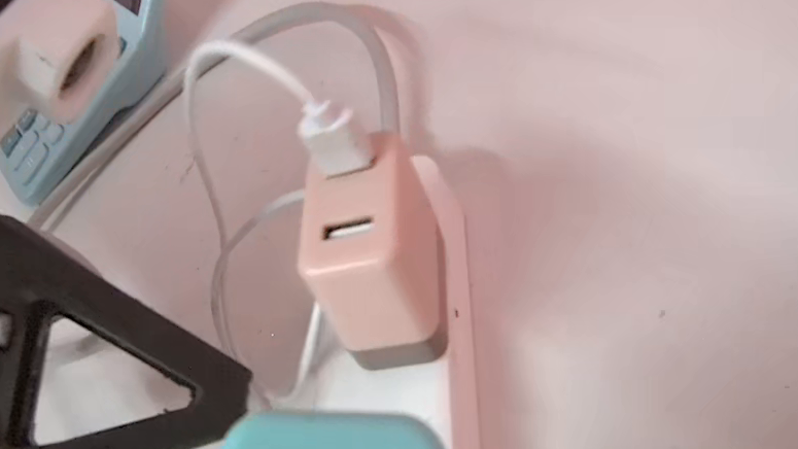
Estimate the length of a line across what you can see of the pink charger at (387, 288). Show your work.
Real size: about 5.3 cm
Opposite edges: (338, 175), (419, 362)
Size in the image = sqrt((419 - 338)^2 + (362 - 175)^2) = 204 px
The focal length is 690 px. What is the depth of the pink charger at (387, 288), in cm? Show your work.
Distance from the camera = focal length * real size / size in the image = 690 * 5.3 / 204 = 17.9 cm
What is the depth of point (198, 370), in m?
0.19
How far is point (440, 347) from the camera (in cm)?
19.2
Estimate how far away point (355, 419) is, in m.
0.08
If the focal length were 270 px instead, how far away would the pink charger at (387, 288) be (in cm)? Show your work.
Distance from the camera = focal length * real size / size in the image = 270 * 5.3 / 204 = 7.0 cm
